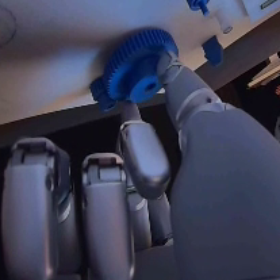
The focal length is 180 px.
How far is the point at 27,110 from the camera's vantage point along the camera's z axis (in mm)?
133

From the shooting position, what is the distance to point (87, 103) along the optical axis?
0.599 feet

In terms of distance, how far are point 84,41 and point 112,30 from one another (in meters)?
0.02

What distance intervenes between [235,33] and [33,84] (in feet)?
0.68

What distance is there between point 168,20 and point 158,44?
18 mm

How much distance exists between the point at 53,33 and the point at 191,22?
101 mm

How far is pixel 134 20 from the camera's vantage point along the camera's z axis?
10.4cm

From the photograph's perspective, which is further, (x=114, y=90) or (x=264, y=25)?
(x=264, y=25)

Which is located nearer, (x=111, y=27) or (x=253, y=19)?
(x=111, y=27)

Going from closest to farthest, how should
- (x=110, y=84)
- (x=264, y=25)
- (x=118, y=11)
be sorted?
(x=118, y=11), (x=110, y=84), (x=264, y=25)

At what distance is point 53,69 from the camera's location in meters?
0.11

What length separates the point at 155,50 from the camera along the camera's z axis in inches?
4.65

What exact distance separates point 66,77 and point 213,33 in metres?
0.14

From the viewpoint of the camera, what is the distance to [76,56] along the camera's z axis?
0.11m

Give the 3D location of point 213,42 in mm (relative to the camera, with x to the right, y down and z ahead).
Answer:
(74, -83, 169)

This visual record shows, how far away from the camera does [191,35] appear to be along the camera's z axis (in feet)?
0.49

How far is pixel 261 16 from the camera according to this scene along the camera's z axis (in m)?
0.14

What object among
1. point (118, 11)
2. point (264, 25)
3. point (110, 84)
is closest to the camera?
point (118, 11)

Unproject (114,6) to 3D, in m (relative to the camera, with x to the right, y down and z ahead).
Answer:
(-0.015, -0.055, 0.086)

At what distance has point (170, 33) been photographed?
13.4cm

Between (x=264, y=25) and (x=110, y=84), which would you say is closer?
(x=110, y=84)

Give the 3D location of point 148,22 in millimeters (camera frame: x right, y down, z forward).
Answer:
(3, -61, 110)
